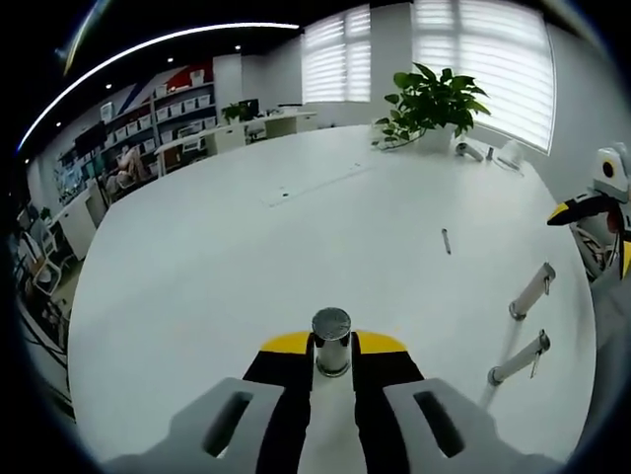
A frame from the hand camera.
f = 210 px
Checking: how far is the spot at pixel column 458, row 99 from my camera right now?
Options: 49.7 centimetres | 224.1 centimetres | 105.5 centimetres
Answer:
49.7 centimetres
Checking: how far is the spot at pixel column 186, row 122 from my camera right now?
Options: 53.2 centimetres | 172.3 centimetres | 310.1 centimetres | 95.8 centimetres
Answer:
310.1 centimetres
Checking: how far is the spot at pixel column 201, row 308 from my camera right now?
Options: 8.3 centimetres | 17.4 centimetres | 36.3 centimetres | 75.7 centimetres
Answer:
17.4 centimetres
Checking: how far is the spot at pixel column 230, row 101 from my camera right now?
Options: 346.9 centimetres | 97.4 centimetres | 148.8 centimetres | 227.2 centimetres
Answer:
346.9 centimetres
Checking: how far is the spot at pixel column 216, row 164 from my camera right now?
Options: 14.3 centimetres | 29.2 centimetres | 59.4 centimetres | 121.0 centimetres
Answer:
59.4 centimetres
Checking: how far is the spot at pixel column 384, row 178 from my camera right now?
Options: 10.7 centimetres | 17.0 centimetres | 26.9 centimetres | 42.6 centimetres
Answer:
42.6 centimetres
